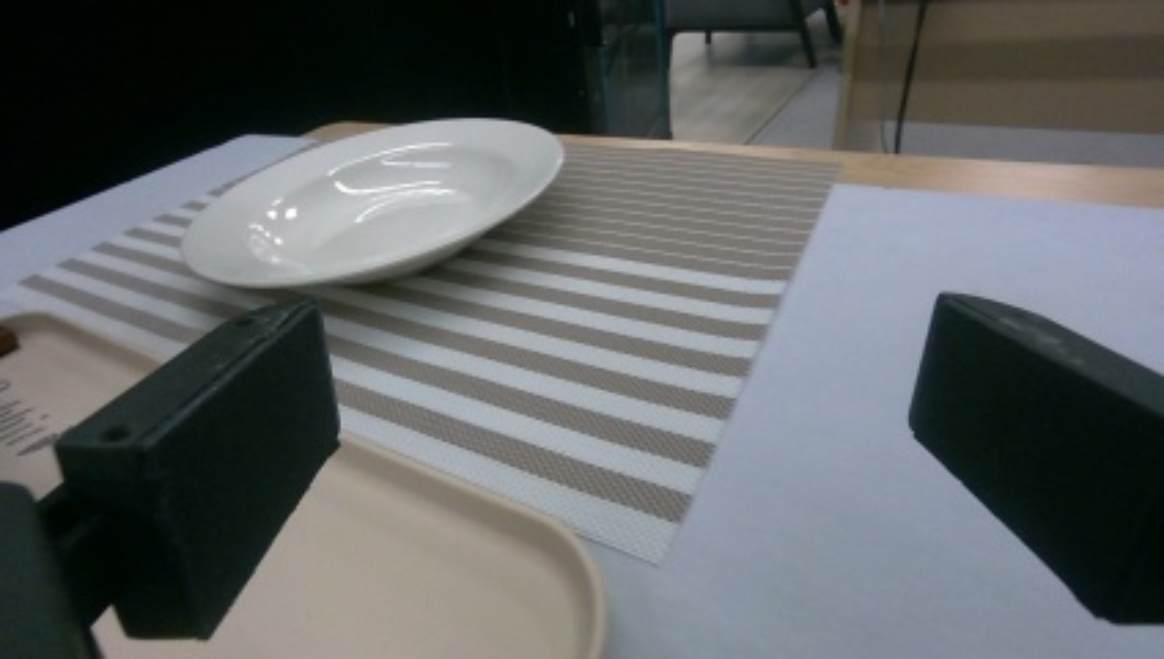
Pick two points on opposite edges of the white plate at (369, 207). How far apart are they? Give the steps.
Physical span ≈ 20.1 cm
Edge pixels: (186, 253), (561, 159)
Span in the image = √((561 - 186)² + (253 - 159)²) = 387 px
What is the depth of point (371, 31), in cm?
103.7
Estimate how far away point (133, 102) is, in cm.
75.4
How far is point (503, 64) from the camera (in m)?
1.33
